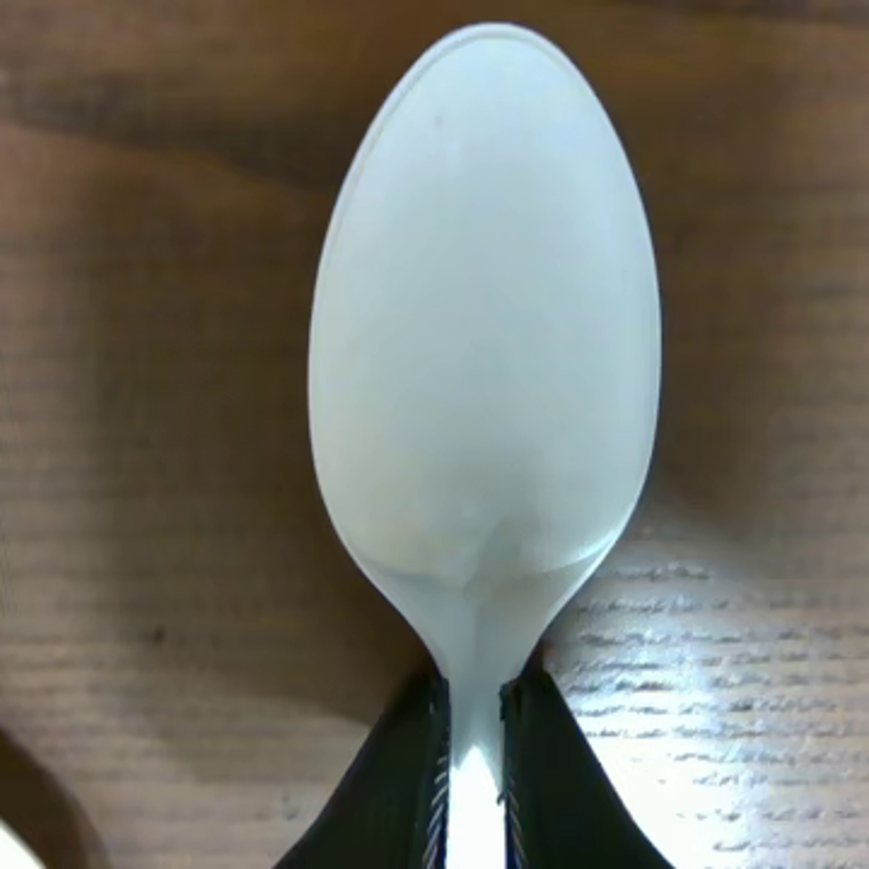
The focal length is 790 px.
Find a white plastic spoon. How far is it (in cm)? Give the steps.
Position in the image: (486, 317)
Opposite edges: (312, 445), (650, 445)
Size in the image = 650 - 312 = 338 px
True size: about 3.7 cm
Depth = focal length * true size / size in the image = 790 * 3.7 / 338 = 8.6 cm
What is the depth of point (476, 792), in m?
0.10
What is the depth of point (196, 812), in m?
0.10
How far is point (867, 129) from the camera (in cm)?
7.9
